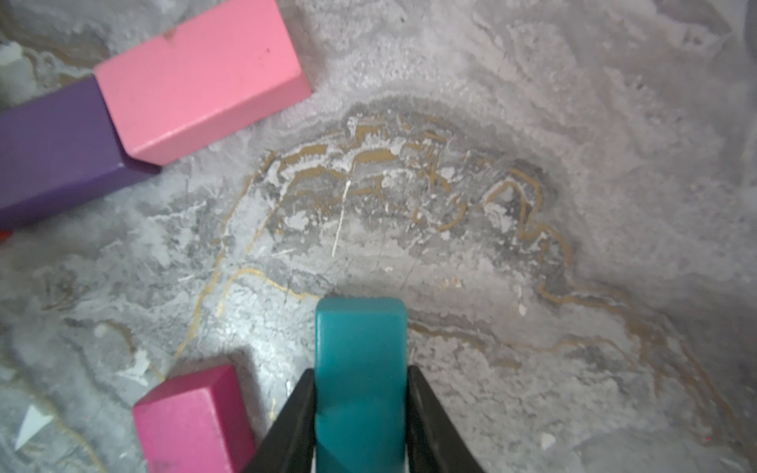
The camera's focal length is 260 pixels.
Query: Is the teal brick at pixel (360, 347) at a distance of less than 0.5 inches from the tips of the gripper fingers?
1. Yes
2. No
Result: 2
